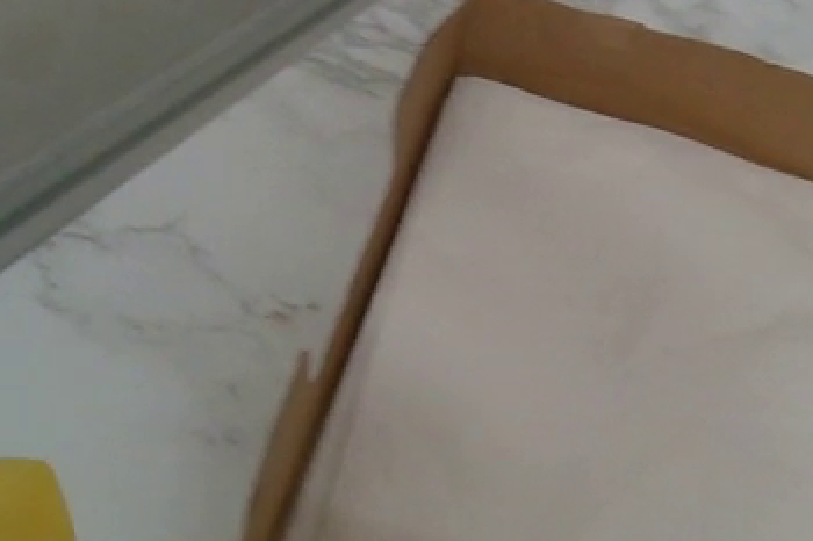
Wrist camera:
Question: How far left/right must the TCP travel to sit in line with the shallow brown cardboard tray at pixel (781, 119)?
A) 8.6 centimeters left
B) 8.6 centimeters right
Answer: B

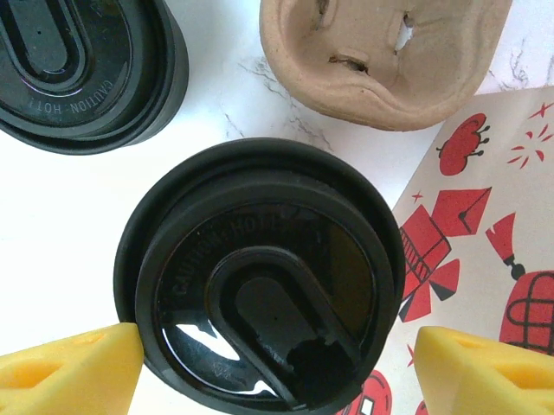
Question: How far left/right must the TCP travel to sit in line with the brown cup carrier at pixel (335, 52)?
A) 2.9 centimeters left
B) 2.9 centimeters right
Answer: B

